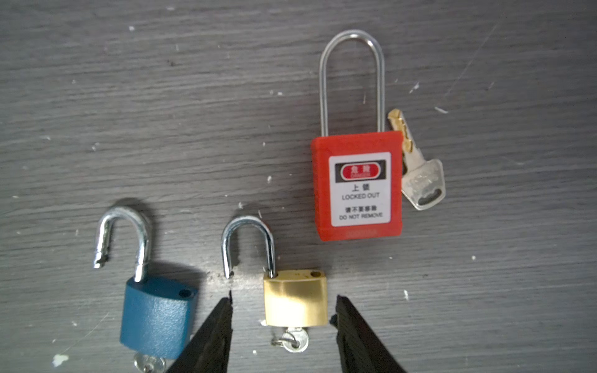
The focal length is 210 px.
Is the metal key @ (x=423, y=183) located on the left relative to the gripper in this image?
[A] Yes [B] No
B
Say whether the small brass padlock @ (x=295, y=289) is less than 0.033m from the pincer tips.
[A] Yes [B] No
A
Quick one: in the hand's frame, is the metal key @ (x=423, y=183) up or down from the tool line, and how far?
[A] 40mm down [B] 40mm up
B
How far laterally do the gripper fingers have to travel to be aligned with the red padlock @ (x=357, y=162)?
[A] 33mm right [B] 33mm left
A
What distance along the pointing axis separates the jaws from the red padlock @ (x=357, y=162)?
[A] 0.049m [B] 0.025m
B
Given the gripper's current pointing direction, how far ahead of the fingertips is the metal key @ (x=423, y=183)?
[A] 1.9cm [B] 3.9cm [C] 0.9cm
B
